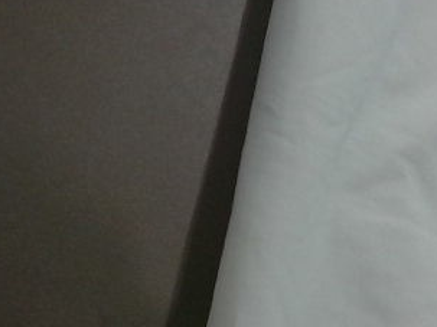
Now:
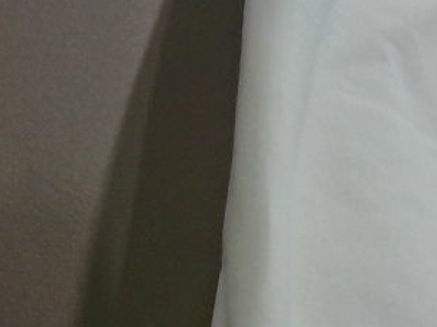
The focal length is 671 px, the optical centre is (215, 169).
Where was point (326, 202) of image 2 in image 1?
[357, 314]
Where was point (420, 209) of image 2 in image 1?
out of view
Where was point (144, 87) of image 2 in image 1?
[193, 231]
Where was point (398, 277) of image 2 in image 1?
out of view
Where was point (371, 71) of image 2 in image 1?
[391, 188]
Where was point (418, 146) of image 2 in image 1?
out of view
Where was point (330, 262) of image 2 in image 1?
out of view
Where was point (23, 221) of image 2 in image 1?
out of view
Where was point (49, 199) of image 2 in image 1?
out of view
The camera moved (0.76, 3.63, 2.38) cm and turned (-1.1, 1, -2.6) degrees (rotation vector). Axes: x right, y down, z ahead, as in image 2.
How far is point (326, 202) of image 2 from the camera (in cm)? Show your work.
Match in image 1: (357, 314)
Lens distortion: small
Corrected for the turn = (357, 314) rotated by (1.1, -1, 2.6) degrees = (338, 306)
Parallax in y = 306 - 202 = 104 px
Pixels from centre = 306 - 169 = 137 px
Depth = (focal length * move down - pixels from centre * move ahead) / parallax = (671 * 3.63 - 137 * 2.38) / 104 = (2435.73 - 326.06) / 104 = 2109.67 / 104 = 20.3 cm
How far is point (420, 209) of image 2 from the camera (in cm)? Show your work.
Match in image 1: out of view, so can't triangulate
Estimated depth ~ 22.1 cm
